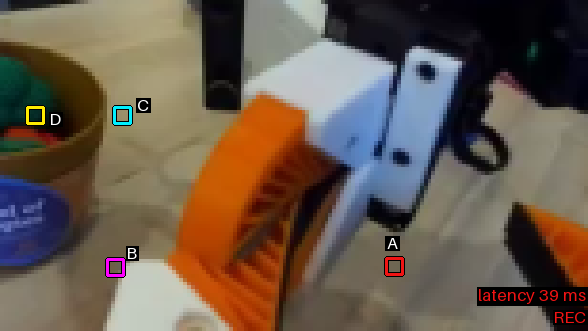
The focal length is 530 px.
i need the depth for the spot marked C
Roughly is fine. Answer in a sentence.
Measured from the camera, the spot marked C is 0.51 metres away.
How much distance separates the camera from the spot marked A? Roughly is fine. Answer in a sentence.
Relative to the camera, the spot marked A sits at a depth of 0.43 metres.
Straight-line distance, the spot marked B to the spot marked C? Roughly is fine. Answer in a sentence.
The segment joining the spot marked B and the spot marked C has a length of 0.20 metres.
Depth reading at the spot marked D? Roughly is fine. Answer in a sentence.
Measured from the camera, the spot marked D is 0.34 metres away.
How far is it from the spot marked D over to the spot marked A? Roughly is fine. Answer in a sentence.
The 3D distance between the spot marked D and the spot marked A comes to 0.29 metres.
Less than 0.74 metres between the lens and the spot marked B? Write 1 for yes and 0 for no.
1
